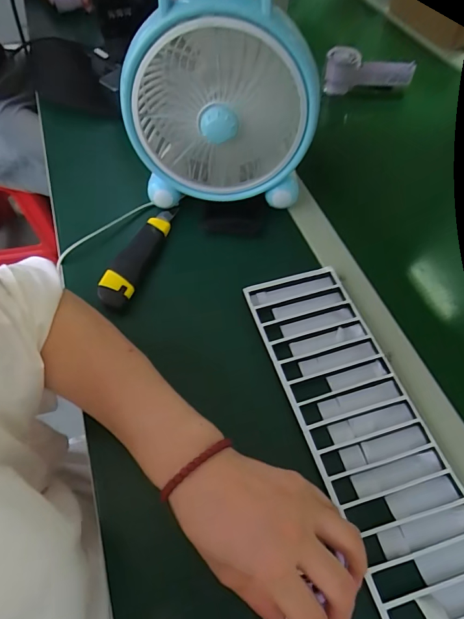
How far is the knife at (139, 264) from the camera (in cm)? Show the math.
Opposite edges: (174, 208), (107, 308)
Physical size across the line of sight: about 14.6 cm
Size in the image = sqrt((174 - 107)^2 + (308 - 208)^2) = 120 px
Focal length: about 400 px
Distance = focal length * physical size / size in the image = 400 * 14.6 / 120 = 48.7 cm
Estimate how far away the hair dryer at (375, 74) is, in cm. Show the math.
Opposite edges: (324, 70), (412, 78)
Physical size across the line of sight: about 15.1 cm
Size in the image = sqrt((412 - 324)^2 + (78 - 70)^2) = 88 px
Distance = focal length * physical size / size in the image = 400 * 15.1 / 88 = 68.6 cm
